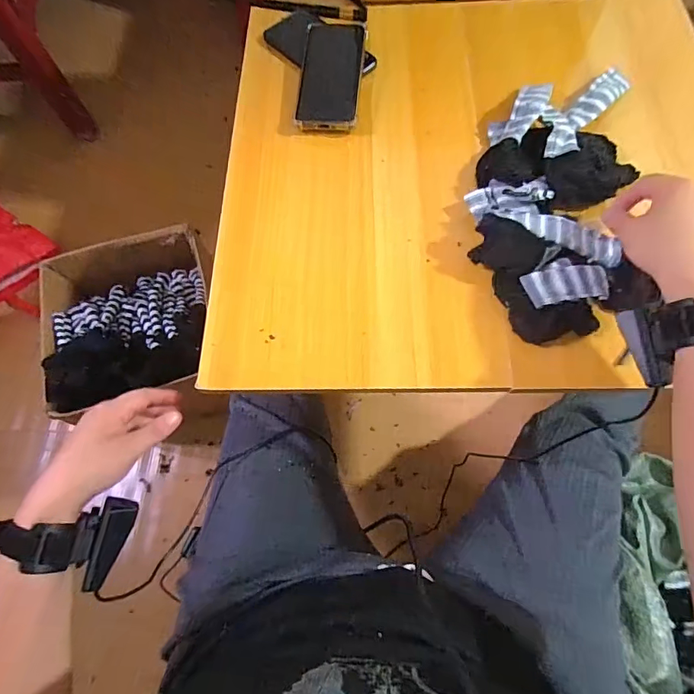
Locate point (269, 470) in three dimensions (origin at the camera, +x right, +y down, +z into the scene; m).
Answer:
(-0.095, 0.151, 0.548)

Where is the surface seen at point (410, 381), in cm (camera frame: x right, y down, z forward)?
(6.0, 3.3, 42.1)

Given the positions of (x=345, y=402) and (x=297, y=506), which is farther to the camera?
(x=345, y=402)

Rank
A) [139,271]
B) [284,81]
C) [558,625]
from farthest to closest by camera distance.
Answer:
[139,271] → [284,81] → [558,625]

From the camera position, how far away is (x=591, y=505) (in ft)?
1.75

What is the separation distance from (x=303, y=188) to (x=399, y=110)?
0.513 feet

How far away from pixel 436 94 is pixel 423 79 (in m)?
0.03

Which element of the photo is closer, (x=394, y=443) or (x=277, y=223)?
(x=277, y=223)

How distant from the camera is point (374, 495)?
0.85 meters

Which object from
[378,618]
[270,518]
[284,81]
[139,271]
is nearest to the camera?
[378,618]

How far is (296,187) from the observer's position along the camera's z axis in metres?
0.51

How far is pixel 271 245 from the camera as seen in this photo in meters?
0.48

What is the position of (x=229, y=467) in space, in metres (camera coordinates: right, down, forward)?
(-0.145, 0.149, 0.556)

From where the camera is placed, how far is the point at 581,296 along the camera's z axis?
416 millimetres

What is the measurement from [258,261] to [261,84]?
255 mm

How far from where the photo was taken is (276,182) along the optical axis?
50.6 cm

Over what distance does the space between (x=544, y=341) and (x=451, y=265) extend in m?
0.12

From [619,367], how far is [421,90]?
39.0 cm

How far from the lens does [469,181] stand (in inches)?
19.69

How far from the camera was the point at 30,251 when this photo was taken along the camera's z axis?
0.98 m

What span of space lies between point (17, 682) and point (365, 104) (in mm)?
632

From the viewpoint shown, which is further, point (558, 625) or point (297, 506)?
point (297, 506)

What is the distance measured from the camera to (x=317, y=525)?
0.50 metres
